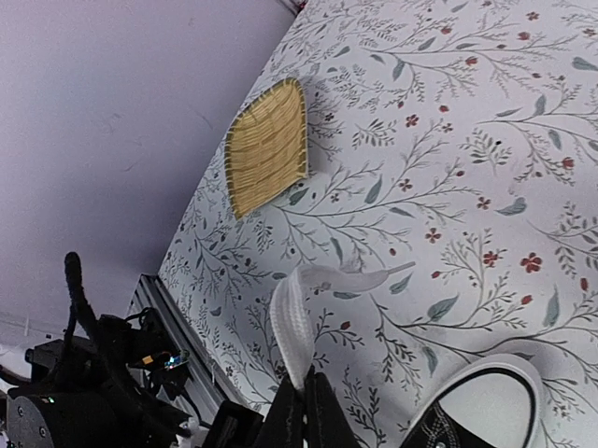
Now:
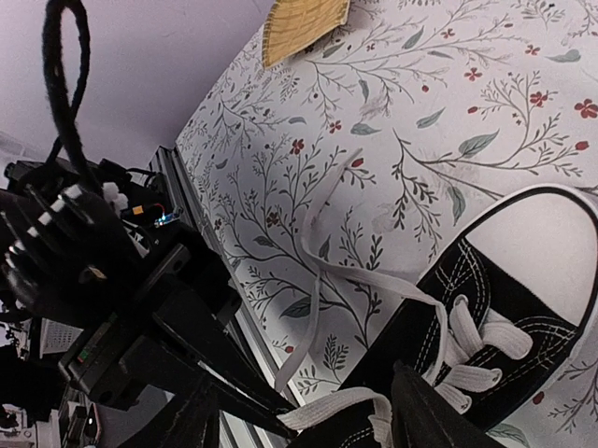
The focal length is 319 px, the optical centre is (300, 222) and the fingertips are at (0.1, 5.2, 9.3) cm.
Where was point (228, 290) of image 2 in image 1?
out of view
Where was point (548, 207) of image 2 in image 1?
[496, 384]
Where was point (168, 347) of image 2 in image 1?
out of view
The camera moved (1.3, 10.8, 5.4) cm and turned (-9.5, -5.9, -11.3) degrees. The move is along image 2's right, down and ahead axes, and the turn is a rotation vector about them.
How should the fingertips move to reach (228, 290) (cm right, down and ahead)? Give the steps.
Match in image 1: out of view, so can't triangulate
Depth ≈ 18.0 cm
Right of the camera ≈ -4.2 cm
Down from the camera ≈ 4.0 cm
From the fingertips = (right, down, depth) - fingertips = (-4.2, 4.0, 18.0) - (0.1, 5.2, 9.3) = (-4.3, -1.2, 8.7) cm
Between the fingers? no
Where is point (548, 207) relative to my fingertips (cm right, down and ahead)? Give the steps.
Match in image 1: (496, 384)
Lens distortion: too large to triangulate
Depth ≈ 11.0 cm
Right of the camera ≈ 10.9 cm
Down from the camera ≈ -0.6 cm
From the fingertips = (right, down, depth) - fingertips = (10.9, -0.6, 11.0) - (0.1, 5.2, 9.3) = (10.8, -5.8, 1.7) cm
Between the fingers? no
